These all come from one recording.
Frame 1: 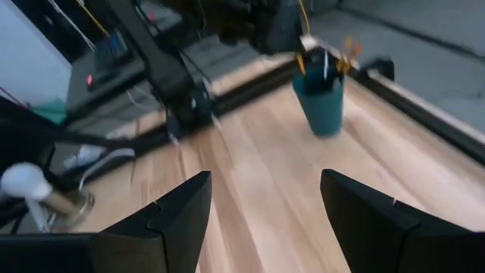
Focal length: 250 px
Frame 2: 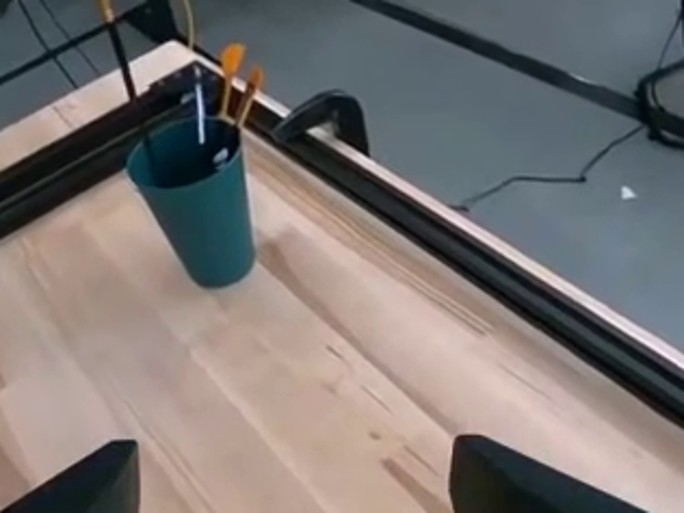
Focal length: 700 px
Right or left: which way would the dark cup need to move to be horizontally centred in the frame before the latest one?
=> left
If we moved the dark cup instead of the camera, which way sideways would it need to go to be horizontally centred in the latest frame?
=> right
